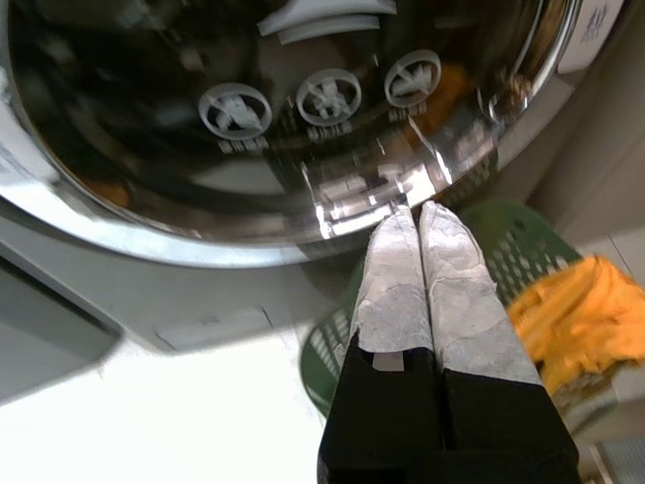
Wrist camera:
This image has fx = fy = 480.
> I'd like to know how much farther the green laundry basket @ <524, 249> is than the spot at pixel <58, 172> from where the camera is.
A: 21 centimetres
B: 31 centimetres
B
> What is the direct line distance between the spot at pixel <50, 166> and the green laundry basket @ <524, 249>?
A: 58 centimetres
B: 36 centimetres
A
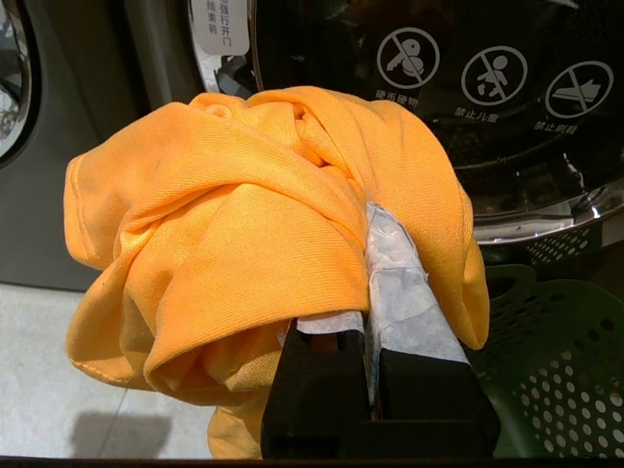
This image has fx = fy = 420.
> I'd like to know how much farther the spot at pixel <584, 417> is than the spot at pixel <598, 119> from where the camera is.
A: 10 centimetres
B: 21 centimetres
B
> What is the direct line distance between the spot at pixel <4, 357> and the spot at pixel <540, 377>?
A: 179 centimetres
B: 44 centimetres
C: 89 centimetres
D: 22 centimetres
C
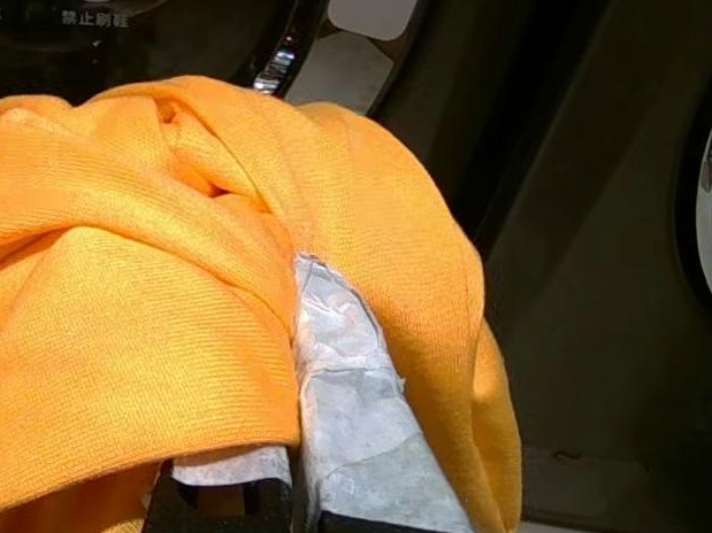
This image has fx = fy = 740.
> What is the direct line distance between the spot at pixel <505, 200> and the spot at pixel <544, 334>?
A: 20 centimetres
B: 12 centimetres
B
